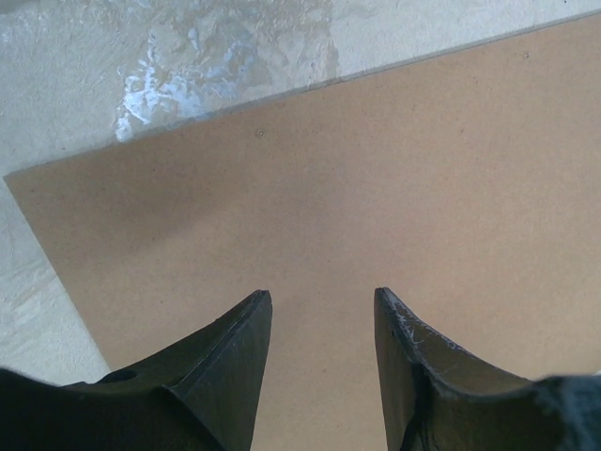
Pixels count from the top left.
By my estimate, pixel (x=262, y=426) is 0.255 m from the camera.
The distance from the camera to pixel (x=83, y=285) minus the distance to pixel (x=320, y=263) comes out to -0.032 m.
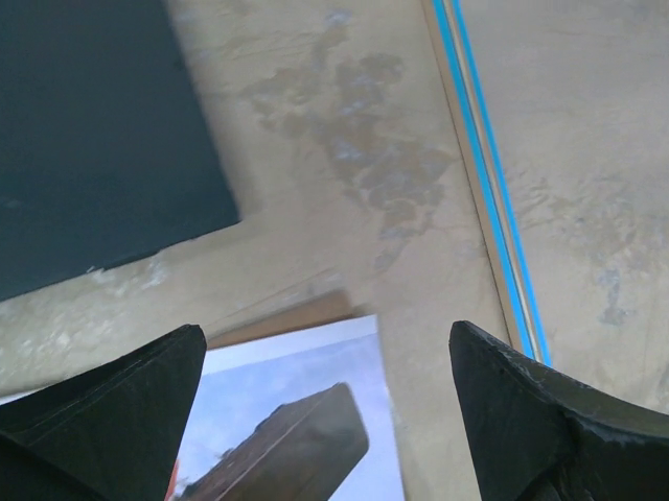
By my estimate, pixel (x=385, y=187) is 0.352 m from the camera.
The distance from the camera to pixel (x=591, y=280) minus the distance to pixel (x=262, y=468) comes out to 0.093 m.
